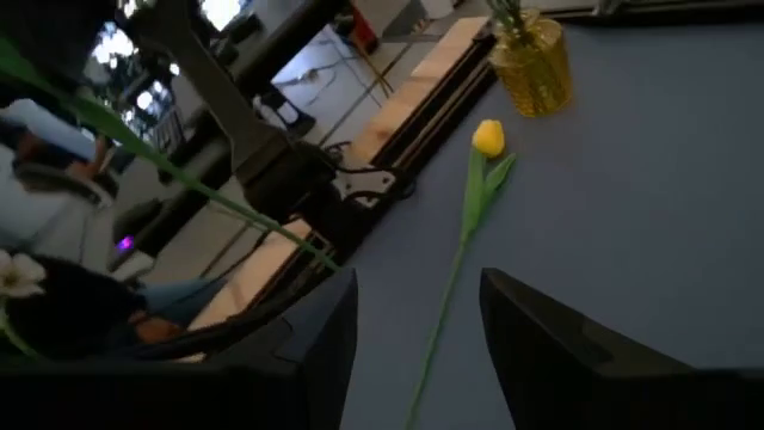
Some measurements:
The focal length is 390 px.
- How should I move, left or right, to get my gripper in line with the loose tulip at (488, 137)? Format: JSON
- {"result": "right"}
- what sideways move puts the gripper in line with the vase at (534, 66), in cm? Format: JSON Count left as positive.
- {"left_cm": -13.7}
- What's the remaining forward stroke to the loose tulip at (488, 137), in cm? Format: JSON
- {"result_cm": 31.6}
